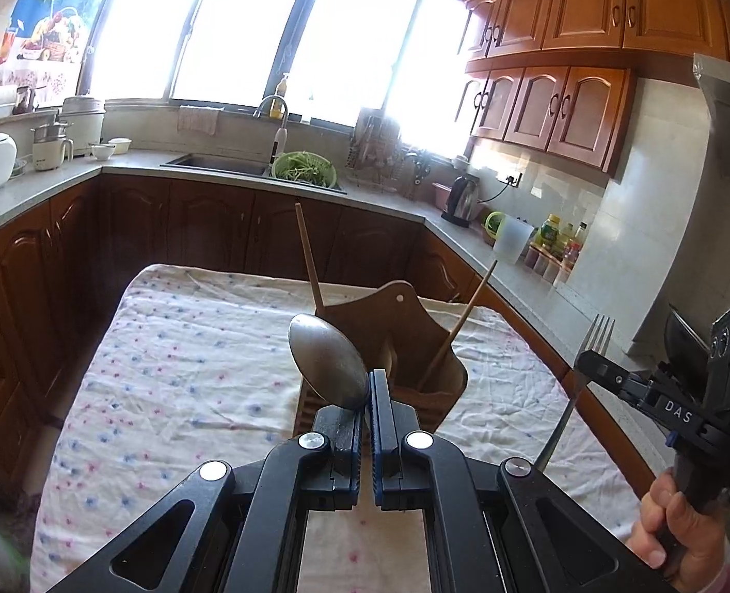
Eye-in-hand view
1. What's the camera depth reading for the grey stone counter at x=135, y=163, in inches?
39.1 in
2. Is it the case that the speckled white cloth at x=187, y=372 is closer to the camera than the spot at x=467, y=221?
Yes
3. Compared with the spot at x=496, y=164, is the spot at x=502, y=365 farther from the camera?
No
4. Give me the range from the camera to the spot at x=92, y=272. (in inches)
40.4 in
